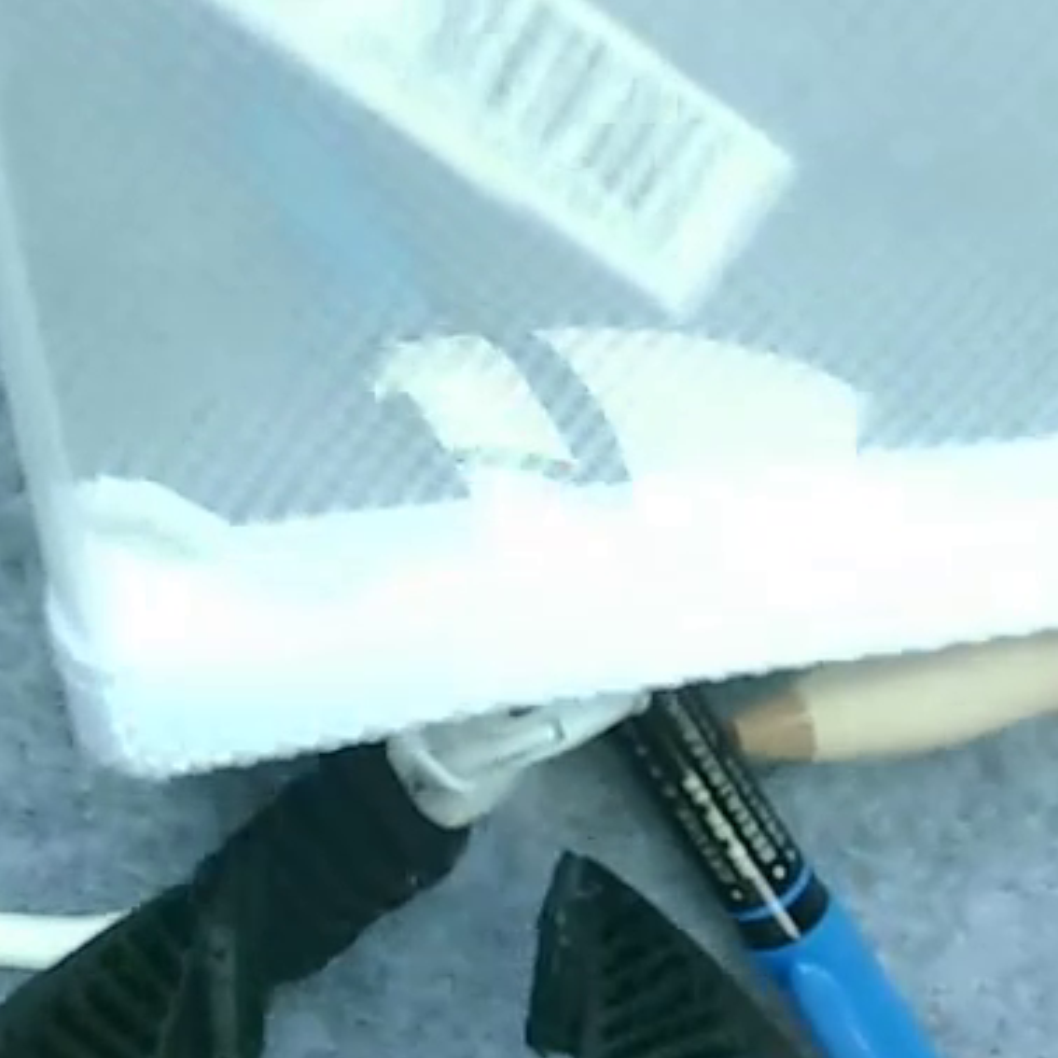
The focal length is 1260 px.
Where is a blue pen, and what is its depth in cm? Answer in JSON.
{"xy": [801, 933], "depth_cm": 13.7}
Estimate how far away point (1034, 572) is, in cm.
9.4
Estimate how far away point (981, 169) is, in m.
0.115
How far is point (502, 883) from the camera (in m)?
0.146
